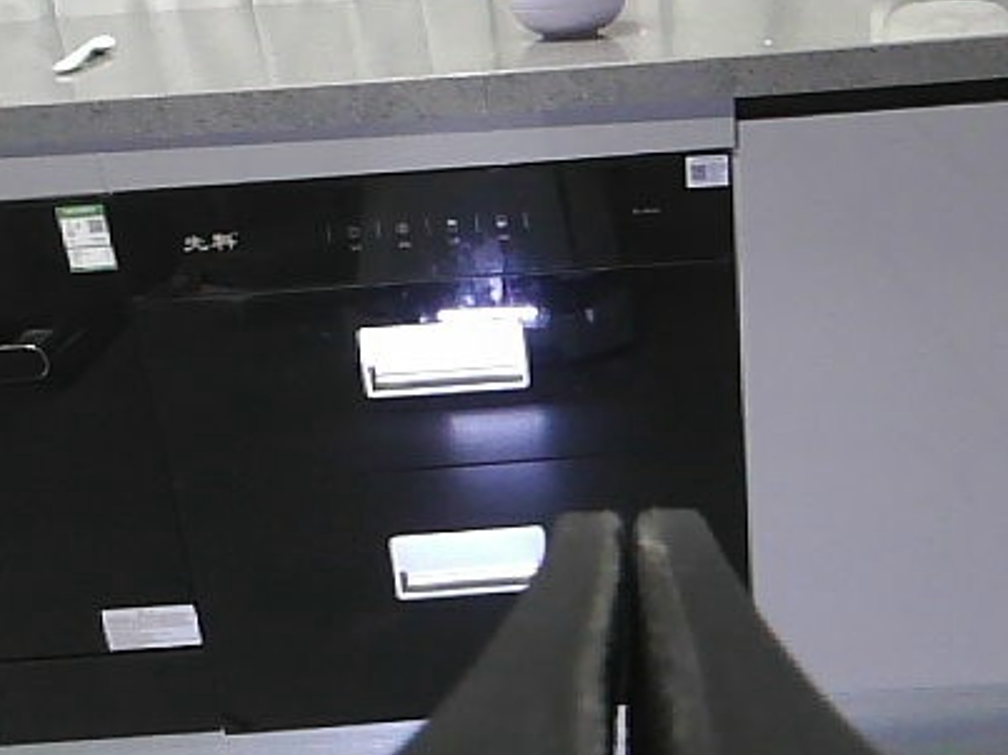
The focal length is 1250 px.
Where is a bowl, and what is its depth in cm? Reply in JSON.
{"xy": [574, 1], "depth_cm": 121.9}
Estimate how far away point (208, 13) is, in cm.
165.6
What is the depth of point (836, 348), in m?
1.23
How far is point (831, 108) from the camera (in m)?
1.15
